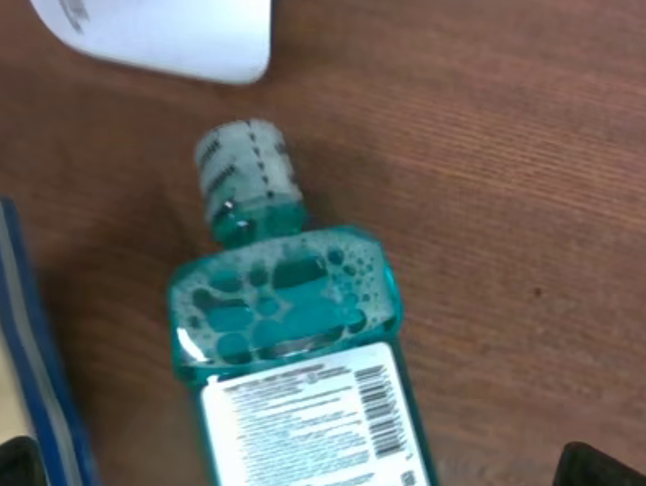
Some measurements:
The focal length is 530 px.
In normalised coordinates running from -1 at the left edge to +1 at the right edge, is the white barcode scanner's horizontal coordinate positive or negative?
Negative
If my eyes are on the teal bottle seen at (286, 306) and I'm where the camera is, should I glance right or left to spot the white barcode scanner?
Left
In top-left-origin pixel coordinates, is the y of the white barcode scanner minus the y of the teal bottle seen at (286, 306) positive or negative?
Negative
